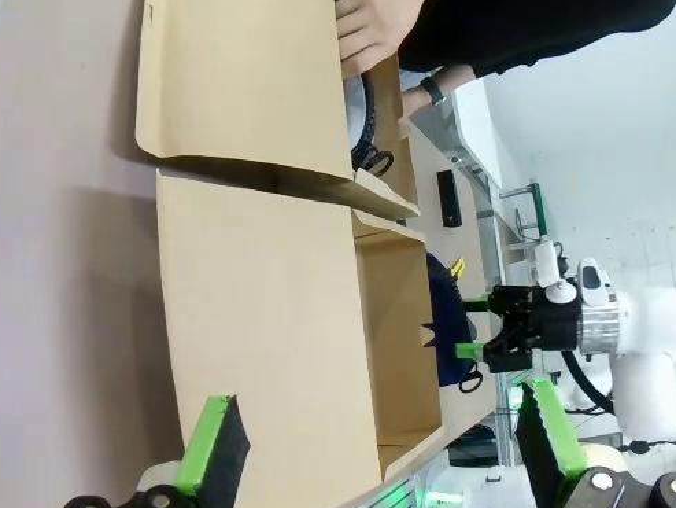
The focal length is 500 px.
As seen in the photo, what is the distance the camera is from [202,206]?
0.299 metres

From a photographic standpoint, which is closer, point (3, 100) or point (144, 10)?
point (3, 100)

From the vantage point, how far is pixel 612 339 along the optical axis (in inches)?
22.78

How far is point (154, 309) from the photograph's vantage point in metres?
0.332

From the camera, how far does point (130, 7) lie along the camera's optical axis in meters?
0.342

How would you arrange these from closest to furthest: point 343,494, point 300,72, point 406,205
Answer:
point 343,494, point 300,72, point 406,205

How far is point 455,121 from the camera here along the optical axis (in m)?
1.319

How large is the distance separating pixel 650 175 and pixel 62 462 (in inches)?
160.52

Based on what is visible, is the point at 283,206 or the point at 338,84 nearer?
the point at 283,206

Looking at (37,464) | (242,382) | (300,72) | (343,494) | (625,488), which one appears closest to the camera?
(625,488)

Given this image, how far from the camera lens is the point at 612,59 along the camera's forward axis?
2.624 metres

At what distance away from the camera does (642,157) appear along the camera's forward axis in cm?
334.9

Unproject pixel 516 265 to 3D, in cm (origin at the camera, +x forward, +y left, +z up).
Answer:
(222.8, -83.3, -5.3)

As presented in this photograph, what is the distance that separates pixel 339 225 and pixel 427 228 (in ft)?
1.624

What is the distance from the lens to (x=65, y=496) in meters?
0.237

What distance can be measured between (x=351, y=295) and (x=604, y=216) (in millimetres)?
3665

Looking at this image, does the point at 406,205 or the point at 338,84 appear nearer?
the point at 338,84

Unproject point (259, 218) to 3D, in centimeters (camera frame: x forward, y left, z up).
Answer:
(33.8, 5.4, 2.4)

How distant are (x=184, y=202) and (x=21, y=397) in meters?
0.150

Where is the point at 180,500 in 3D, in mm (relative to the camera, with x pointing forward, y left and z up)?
(93, 34, -52)

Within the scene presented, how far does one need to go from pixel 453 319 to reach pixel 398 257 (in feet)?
0.571

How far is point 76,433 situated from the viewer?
0.257 metres

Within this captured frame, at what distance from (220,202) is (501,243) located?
1984 millimetres
